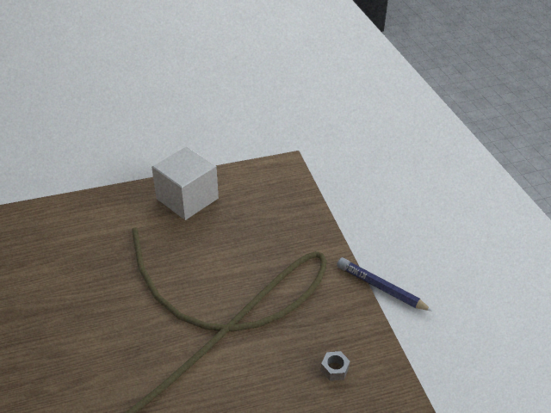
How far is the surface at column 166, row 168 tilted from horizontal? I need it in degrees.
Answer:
0
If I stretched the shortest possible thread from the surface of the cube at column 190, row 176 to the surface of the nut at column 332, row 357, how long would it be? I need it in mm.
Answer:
198
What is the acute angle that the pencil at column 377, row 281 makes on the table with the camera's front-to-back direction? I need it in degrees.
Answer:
55
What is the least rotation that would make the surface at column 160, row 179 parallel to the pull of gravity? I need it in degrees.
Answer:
1
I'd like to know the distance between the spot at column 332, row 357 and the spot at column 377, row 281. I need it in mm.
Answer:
87
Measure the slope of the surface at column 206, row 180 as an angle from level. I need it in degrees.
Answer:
90
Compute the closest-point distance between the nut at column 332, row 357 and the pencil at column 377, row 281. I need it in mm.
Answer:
77
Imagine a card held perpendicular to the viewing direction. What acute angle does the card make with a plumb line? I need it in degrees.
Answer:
44
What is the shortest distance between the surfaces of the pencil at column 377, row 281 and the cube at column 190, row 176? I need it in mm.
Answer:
142
